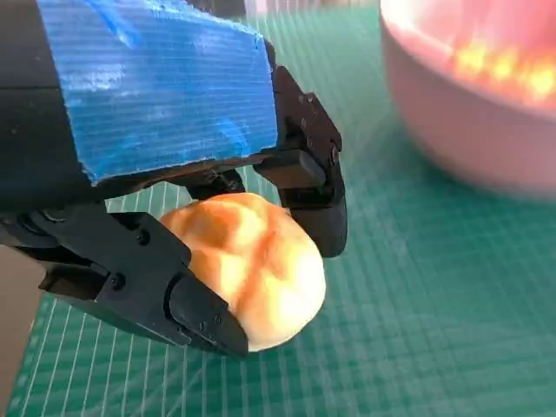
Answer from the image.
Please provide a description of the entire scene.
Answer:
A black robotic gripper with blue tape on it holds a rounded, bun-like object in cream and orange-brown tones. Beneath it is a green surface marked with a grid of pale lines. A pink bowl with a bright, glowing reflection inside stands at the upper right, partly out of view.
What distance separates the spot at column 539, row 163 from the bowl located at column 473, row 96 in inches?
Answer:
They're about 1.7 in apart.
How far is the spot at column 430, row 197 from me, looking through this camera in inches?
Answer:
8.5 in.
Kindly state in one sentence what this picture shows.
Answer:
The picture shows a black robotic gripper with blue tape grasping a bun-like object above a green gridded surface, with a pink bowl nearby.
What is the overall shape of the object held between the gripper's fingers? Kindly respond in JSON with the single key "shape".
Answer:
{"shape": "round"}
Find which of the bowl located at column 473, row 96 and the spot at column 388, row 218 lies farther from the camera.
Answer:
My answer is the spot at column 388, row 218.
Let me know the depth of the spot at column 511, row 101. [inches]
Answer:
That's 5.2 in.
